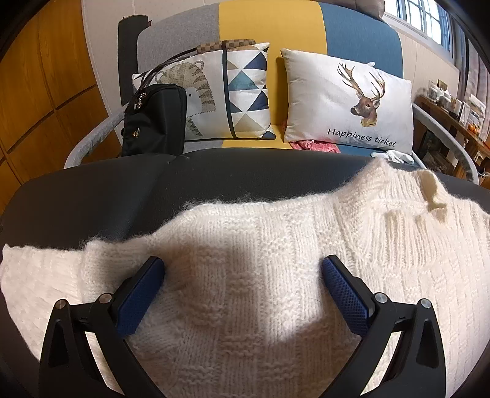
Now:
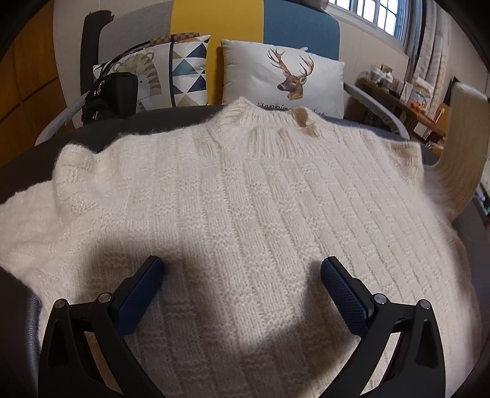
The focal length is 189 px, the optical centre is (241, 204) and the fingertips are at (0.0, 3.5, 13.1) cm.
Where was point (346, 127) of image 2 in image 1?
[461, 200]
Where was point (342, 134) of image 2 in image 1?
[459, 213]
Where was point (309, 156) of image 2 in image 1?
[440, 261]
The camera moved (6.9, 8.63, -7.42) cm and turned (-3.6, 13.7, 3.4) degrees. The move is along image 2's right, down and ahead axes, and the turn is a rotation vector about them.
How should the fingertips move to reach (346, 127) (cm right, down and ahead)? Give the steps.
Match in image 1: (461, 200)
Lens distortion: too large to triangulate
Estimated depth ~ 23.4 cm
Right of the camera ~ 15.7 cm
Down from the camera ~ -11.5 cm
From the fingertips = (right, down, depth) - fingertips = (15.7, -11.5, 23.4) - (0.0, 3.5, 13.1) = (15.7, -15.0, 10.3) cm
Between the fingers? no
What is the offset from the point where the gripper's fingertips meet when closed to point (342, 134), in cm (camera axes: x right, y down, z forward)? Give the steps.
Match in image 1: (459, 213)
Lens distortion: too large to triangulate
Estimated depth ~ 22.4 cm
Right of the camera ~ 14.2 cm
Down from the camera ~ -9.8 cm
From the fingertips = (right, down, depth) - fingertips = (14.2, -9.8, 22.4) - (0.0, 3.5, 13.1) = (14.2, -13.3, 9.3) cm
Between the fingers? no
